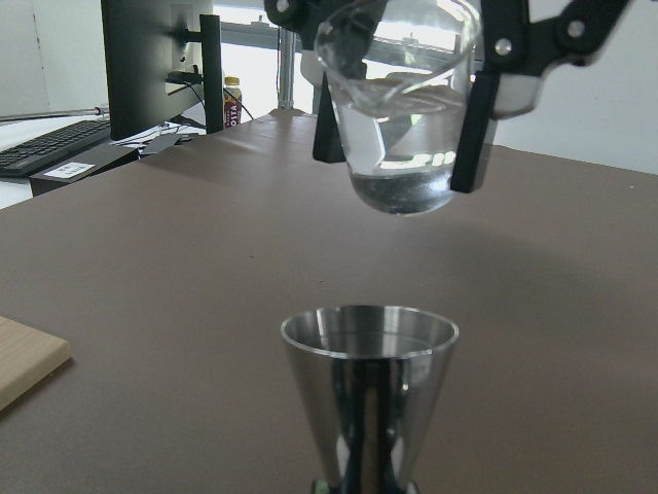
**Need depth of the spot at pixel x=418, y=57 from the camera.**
I'd say 14.1cm.

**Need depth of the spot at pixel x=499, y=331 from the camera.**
I'd say 48.0cm.

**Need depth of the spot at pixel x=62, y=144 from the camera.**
I'd say 111.8cm.

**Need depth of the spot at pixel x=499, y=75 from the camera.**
I'd say 14.5cm.

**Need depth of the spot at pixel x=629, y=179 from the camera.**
I'd say 100.7cm.

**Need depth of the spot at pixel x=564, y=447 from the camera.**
I'd say 35.6cm.

